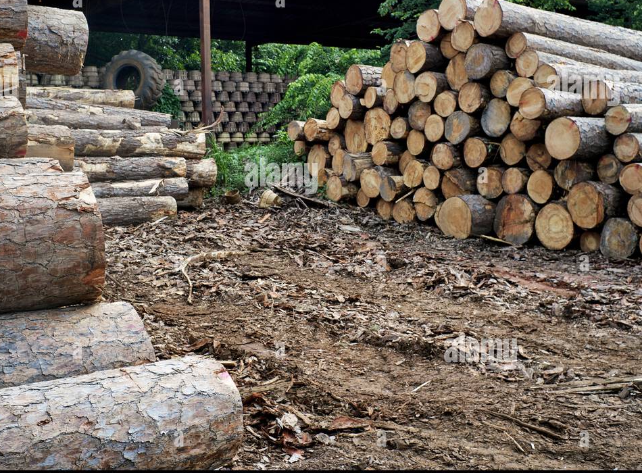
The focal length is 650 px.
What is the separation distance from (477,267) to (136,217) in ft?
14.4

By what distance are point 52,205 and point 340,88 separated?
22.3 feet

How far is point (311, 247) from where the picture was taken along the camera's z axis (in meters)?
7.36

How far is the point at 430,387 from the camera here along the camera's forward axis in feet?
12.4

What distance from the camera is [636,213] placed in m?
6.64

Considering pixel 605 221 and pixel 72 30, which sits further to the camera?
pixel 605 221

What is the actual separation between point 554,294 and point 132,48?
16706 mm

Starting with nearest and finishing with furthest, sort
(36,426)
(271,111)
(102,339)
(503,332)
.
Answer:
(36,426) → (102,339) → (503,332) → (271,111)

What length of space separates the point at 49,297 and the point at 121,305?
0.39 m

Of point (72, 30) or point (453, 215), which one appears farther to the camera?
point (453, 215)

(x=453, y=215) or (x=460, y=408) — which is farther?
(x=453, y=215)

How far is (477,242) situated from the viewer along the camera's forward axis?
25.1 ft

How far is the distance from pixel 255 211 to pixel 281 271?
324cm

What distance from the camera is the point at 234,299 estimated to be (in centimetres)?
537

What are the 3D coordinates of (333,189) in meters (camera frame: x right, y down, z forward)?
(0.18, -0.69, 9.48)

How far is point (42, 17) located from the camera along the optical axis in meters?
5.34

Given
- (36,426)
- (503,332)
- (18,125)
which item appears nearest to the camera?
(36,426)

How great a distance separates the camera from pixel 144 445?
2476 millimetres

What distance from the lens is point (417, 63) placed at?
8.17 m

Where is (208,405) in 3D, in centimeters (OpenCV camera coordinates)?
(-46, 69, 265)

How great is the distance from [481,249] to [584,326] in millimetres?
2610

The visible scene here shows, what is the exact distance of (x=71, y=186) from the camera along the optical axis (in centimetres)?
321

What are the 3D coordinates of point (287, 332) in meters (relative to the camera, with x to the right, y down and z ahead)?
(-0.24, 0.68, 4.64)
